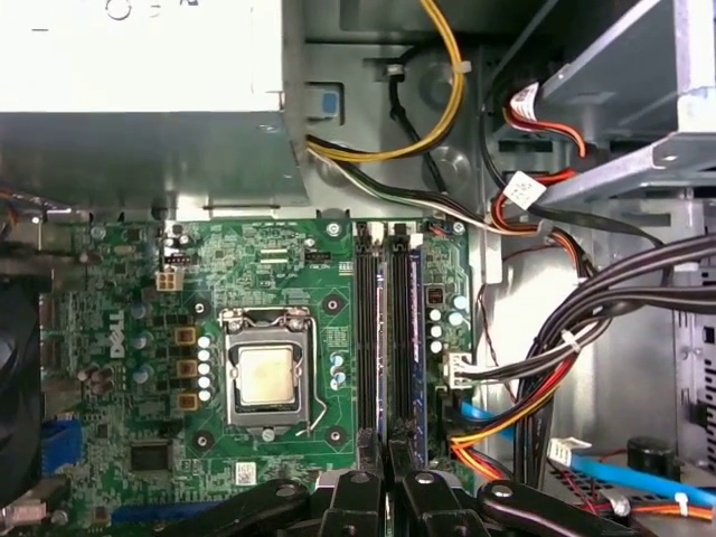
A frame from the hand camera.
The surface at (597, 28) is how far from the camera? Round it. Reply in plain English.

The camera is 6 inches from the surface at (597, 28).

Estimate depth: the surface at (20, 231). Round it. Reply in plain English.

8 inches.

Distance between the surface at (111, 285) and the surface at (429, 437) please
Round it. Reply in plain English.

I get 8 inches.

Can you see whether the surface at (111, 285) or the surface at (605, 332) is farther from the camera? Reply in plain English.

The surface at (605, 332) lies farther out.

